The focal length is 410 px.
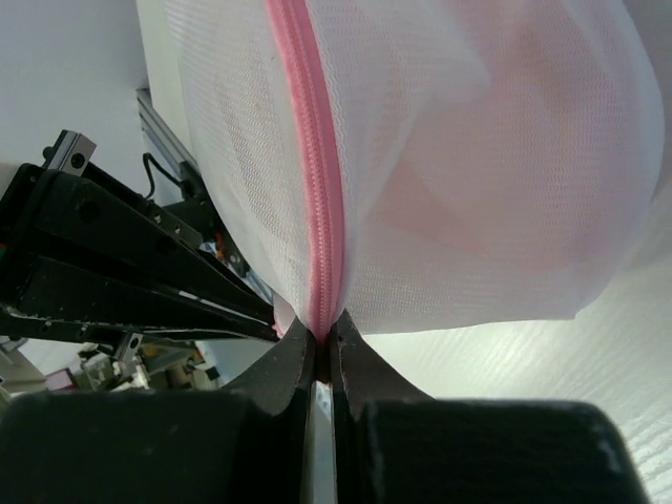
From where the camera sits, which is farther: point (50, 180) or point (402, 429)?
point (50, 180)

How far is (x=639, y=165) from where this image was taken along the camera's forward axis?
0.148 metres

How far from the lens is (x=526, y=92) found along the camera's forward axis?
0.167 metres

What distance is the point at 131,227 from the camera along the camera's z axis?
0.161 meters

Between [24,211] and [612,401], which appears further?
[612,401]

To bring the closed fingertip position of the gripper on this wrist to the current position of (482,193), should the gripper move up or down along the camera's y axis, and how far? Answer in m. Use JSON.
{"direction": "up", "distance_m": 0.048}

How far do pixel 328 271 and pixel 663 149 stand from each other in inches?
5.10

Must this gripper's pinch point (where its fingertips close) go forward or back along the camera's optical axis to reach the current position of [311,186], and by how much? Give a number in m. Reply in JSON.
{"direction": "back", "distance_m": 0.046}

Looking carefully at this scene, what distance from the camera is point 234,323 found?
18.7 centimetres

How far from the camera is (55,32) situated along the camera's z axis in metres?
0.584

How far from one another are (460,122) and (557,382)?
0.143 meters

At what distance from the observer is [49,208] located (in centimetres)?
14.4

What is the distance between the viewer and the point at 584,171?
0.160m

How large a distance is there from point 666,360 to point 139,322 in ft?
0.710

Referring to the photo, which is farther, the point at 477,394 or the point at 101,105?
the point at 101,105

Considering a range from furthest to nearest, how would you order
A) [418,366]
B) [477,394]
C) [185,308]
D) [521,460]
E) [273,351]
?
1. [418,366]
2. [477,394]
3. [185,308]
4. [273,351]
5. [521,460]

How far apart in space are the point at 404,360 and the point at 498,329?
105 mm

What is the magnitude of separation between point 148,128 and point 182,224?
58.6cm

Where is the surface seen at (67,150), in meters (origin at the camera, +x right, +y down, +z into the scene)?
(-0.104, -0.041, 0.157)

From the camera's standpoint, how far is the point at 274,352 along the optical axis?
0.097m

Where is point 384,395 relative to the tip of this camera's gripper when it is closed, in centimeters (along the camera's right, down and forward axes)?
(1.2, 0.4, -7.7)

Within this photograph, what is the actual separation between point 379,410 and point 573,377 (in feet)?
0.688

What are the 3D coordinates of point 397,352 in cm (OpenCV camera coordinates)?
(4.9, 7.7, 32.6)

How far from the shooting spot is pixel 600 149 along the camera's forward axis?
0.505ft

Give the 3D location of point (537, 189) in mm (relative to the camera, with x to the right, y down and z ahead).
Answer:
(86, -28, 174)

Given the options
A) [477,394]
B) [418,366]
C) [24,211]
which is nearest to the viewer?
[24,211]

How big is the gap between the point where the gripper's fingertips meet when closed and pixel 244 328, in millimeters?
57
